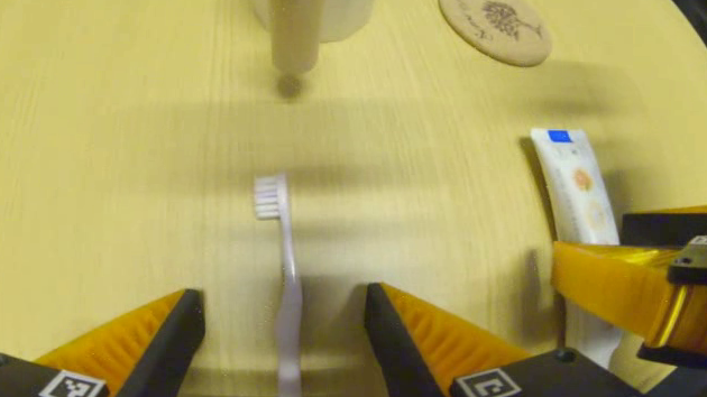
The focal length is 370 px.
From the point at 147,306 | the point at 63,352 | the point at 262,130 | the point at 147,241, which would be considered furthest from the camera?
the point at 262,130

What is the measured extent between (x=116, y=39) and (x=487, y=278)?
32.2 cm

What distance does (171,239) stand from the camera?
176 millimetres

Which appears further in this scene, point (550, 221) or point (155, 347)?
point (550, 221)

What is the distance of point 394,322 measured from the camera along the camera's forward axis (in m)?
0.13

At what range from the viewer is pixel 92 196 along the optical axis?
0.17 meters

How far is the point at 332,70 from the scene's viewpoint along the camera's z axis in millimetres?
224

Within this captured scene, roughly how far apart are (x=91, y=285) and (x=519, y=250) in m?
0.26

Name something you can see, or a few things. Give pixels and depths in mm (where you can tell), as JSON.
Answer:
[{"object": "round cork coaster", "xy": [494, 21], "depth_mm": 262}, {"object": "pale pink toothbrush", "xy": [288, 323], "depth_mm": 176}, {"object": "toothpaste", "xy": [579, 187]}, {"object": "wooden desktop", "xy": [62, 130], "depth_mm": 174}, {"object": "wooden peg handle", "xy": [297, 9], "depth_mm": 144}]

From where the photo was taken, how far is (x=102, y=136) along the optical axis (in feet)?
0.59

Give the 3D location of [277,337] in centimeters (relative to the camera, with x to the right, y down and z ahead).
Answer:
(-3.5, 8.4, 17.3)

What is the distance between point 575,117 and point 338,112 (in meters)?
0.20

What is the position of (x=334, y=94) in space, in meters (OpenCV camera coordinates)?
(-0.010, -0.075, 0.219)

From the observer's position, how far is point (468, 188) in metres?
0.22

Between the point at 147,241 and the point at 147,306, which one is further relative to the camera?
the point at 147,241

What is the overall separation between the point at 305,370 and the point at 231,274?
0.07 meters

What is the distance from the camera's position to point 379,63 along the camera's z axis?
23.1cm

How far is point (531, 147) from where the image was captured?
0.24 meters
